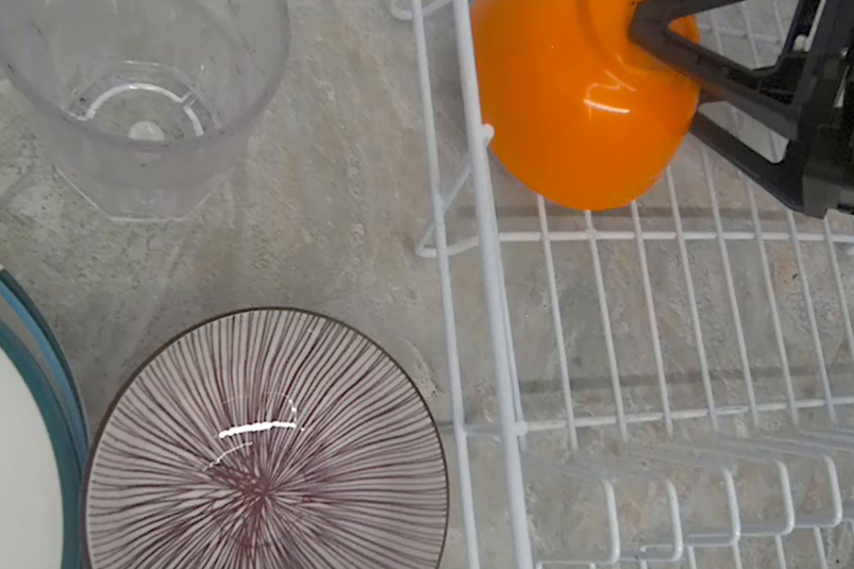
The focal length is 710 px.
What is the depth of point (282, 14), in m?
0.225
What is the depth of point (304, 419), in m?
0.272
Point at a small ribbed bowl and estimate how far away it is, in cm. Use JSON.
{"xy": [265, 509], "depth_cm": 26.7}
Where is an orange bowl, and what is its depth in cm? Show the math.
Location: (569, 90)
Opposite edges: (480, 95), (663, 63)
Size in the image = sqrt((663 - 480)^2 + (95 - 63)^2) = 186 px
Actual size ≈ 7.4 cm
Depth = focal length * actual size / size in the image = 710 * 7.4 / 186 = 28.2 cm
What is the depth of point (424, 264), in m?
0.323
